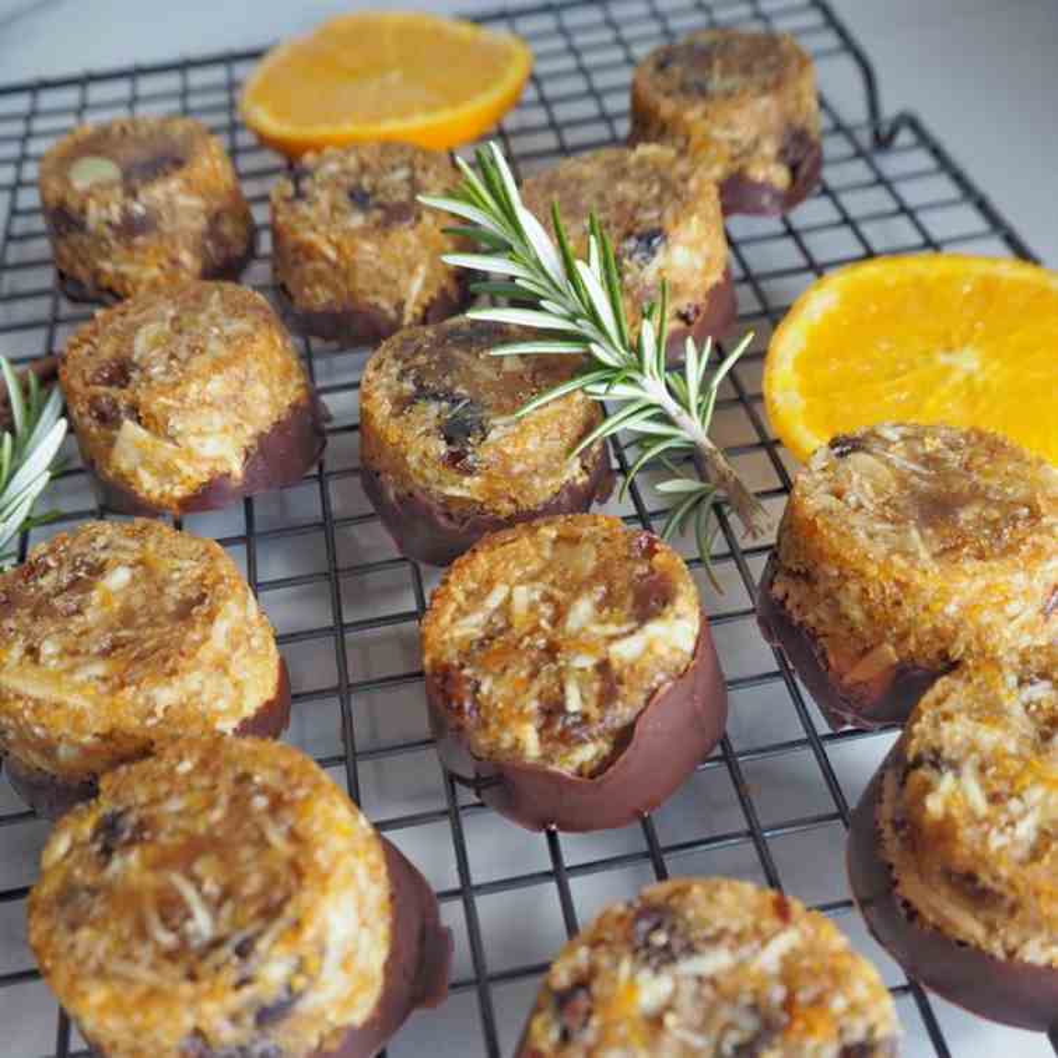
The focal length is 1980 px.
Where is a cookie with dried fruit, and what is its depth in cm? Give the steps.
Position in the image: (710, 981)
Opposite edges: (545, 981), (883, 984)
Size in the image = sqrt((883 - 545)^2 + (984 - 981)^2) = 338 px
Actual size ≈ 4.6 cm
Depth = focal length * actual size / size in the image = 1980 * 4.6 / 338 = 26.9 cm
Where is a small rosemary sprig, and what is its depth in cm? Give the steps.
Position in the image: (602, 340)
Opposite edges: (459, 160), (757, 533)
Size in the image = sqrt((757 - 459)^2 + (533 - 160)^2) = 477 px
Actual size ≈ 8.5 cm
Depth = focal length * actual size / size in the image = 1980 * 8.5 / 477 = 35.3 cm
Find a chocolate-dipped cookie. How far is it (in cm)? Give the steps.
Position in the image: (571, 672)
Opposite edges: (524, 524), (622, 823)
Size in the image = sqrt((622 - 524)^2 + (823 - 524)^2) = 315 px
Actual size ≈ 4.9 cm
Depth = focal length * actual size / size in the image = 1980 * 4.9 / 315 = 30.8 cm
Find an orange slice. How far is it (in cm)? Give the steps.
Position in the image: (384, 81)
Opposite edges: (241, 101), (529, 67)
Size in the image = sqrt((529 - 241)^2 + (101 - 67)^2) = 290 px
Actual size ≈ 6.9 cm
Depth = focal length * actual size / size in the image = 1980 * 6.9 / 290 = 47.1 cm
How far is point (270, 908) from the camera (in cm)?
27.7
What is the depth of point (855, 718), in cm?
33.2
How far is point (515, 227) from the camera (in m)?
0.358
